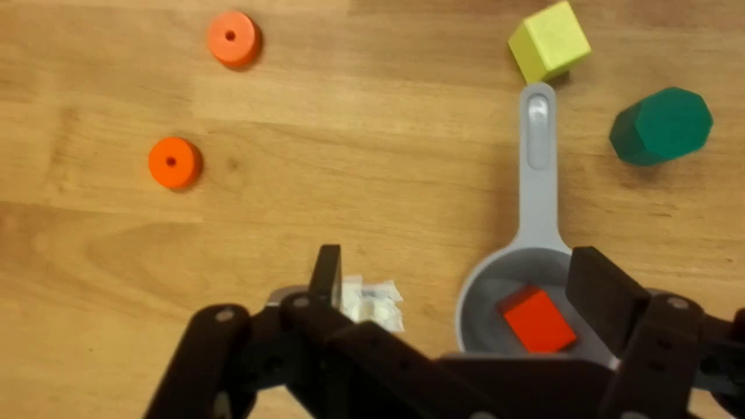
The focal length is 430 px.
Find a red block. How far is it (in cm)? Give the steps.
Position in the image: (538, 319)
Edges: (517, 337), (556, 308)
Span in the image = √((556 − 517)² + (337 − 308)²) = 49 px
Physical span ≈ 2.7 cm
Distance = focal length × physical span / span in the image = 430 × 2.7 / 49 = 23.7 cm
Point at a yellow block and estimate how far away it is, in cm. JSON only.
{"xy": [550, 43], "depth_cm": 25.2}
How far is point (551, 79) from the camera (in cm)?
28.0
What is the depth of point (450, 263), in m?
0.29
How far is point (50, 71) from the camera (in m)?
0.33
